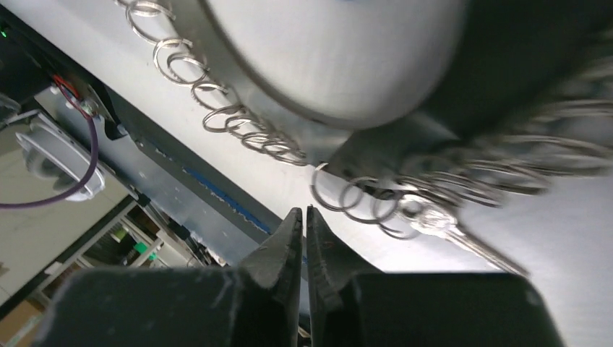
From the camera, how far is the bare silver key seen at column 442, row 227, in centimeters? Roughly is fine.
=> 12
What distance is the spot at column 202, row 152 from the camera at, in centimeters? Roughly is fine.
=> 23
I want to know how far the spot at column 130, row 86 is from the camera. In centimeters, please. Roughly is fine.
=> 22
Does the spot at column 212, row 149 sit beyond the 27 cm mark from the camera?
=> no
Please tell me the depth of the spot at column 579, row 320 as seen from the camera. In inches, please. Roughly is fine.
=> 4
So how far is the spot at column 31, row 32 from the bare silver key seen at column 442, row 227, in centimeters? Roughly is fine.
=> 35
